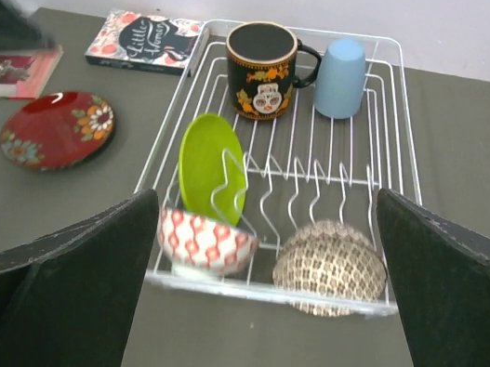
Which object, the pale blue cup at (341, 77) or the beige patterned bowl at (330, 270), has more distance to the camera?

The pale blue cup

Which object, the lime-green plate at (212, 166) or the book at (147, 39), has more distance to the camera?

The book

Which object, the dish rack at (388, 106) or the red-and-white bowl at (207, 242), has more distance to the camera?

The dish rack

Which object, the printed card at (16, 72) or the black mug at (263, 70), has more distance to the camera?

The printed card

